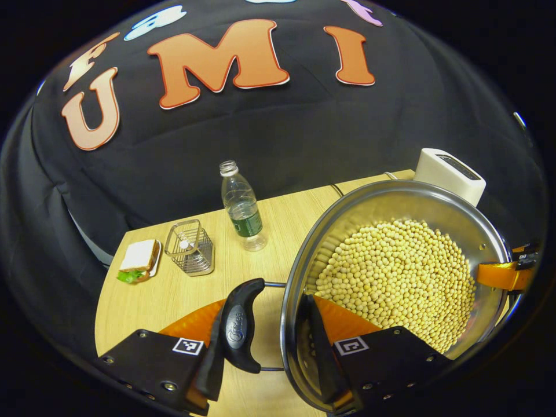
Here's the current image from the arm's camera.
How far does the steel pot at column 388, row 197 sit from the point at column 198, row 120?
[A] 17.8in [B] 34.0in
[A] 17.8in
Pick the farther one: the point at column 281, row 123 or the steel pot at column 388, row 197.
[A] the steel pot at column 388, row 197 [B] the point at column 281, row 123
[B] the point at column 281, row 123
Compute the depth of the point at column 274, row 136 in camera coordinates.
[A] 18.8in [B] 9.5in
[A] 18.8in
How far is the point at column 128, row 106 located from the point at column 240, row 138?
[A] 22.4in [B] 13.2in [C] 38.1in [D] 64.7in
[B] 13.2in
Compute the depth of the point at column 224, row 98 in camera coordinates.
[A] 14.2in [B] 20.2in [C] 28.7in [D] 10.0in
[A] 14.2in
